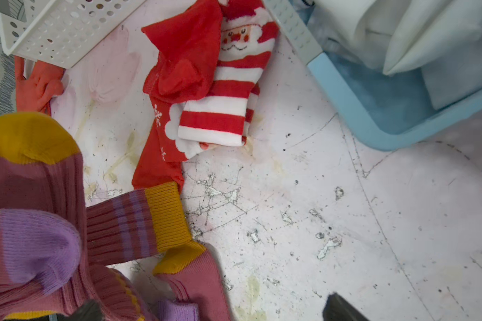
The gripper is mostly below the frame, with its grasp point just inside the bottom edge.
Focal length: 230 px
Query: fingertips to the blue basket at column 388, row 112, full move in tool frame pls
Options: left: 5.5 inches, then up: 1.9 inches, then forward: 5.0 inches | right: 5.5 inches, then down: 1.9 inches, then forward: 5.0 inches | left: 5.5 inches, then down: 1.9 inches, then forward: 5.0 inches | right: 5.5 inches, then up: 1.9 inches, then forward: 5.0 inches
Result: right: 5.5 inches, then up: 1.9 inches, then forward: 5.0 inches
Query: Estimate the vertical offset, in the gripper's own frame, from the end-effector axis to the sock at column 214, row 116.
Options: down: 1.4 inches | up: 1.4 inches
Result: up: 1.4 inches
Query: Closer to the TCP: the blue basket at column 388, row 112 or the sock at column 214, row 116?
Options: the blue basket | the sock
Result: the sock
